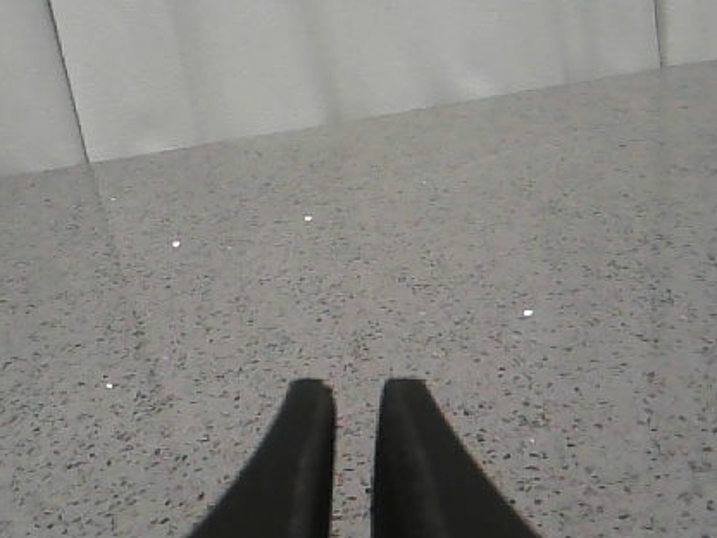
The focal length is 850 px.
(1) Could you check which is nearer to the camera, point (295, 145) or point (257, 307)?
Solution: Point (257, 307), by the look of it.
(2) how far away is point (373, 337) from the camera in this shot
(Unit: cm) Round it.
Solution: Its depth is about 34 cm.
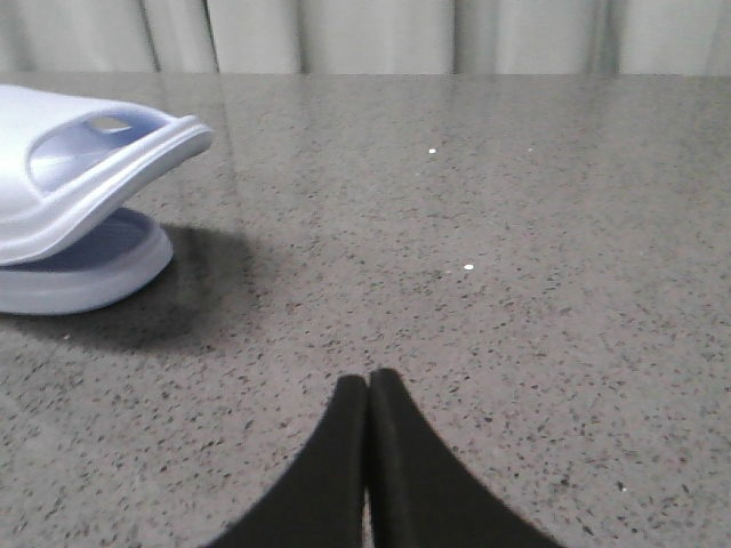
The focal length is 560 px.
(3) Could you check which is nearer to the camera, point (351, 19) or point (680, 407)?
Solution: Point (680, 407), by the look of it.
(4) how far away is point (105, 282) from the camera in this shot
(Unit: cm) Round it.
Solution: Its depth is about 27 cm.
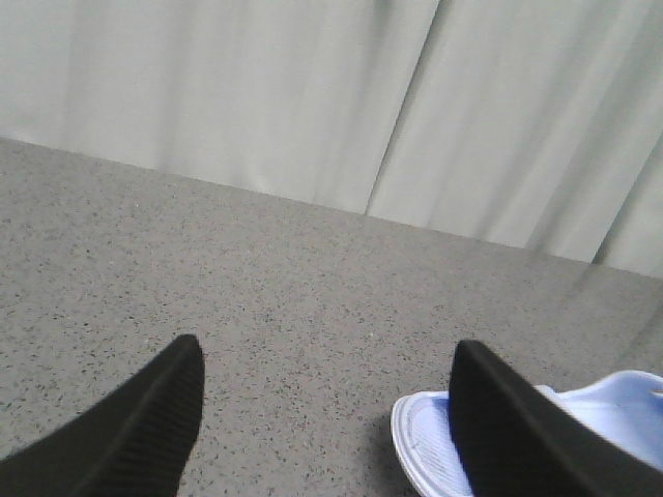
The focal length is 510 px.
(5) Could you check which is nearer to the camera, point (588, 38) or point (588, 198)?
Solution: Point (588, 38), by the look of it.
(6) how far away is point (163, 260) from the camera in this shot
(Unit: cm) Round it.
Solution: Its depth is about 44 cm.
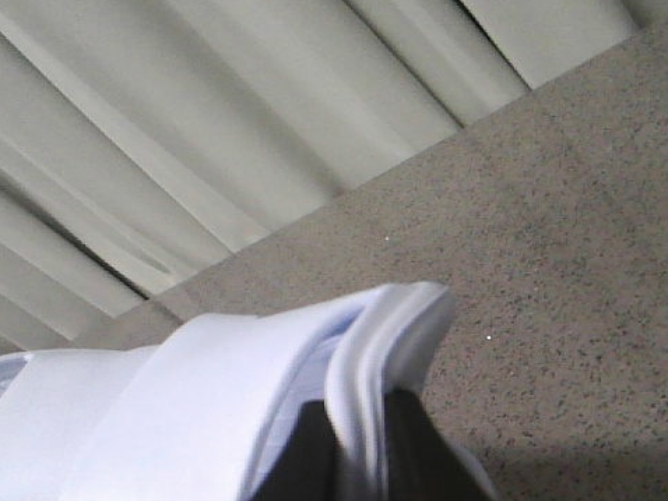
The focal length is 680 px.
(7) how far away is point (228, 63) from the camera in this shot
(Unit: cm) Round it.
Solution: Its depth is about 71 cm.
